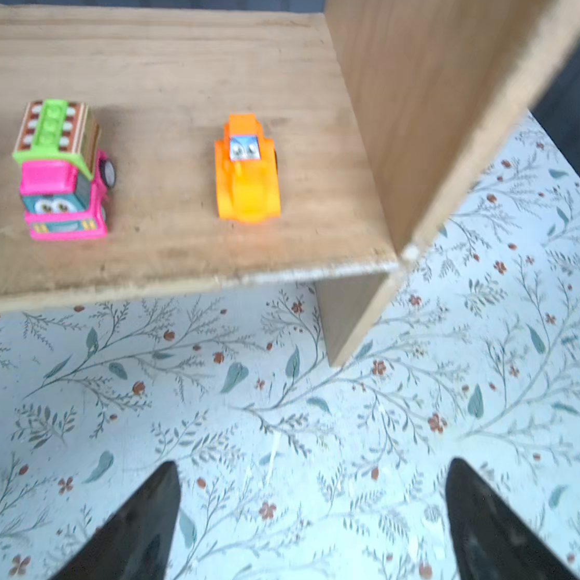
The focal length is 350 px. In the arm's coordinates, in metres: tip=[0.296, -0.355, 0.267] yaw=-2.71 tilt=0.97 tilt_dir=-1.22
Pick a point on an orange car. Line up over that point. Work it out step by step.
Orange car: at (245, 172)
Where the gripper would land: (276, 486)
Error right in the image: about -0.026 m
Error up in the image: about 0.115 m
Image right, in the arm's axes = (cos(yaw), sin(yaw)) = (cos(-2.71), sin(-2.71)) = (-0.908, -0.418)
Image up, in the arm's axes = (-sin(yaw), cos(yaw)) = (0.418, -0.908)
Move = error right * image right + error up * image up = -0.026 * (-0.908, -0.418) + 0.115 * (0.418, -0.908) = (0.072, -0.094) m
Goal = tip + move = (0.296, -0.355) + (0.072, -0.094) = (0.368, -0.449) m
Distance to move = sqrt(0.072^2 + (-0.094)^2) = 0.118 m
Lined up before moving (within 0.02 m)? 0.118 >= 0.02, so no
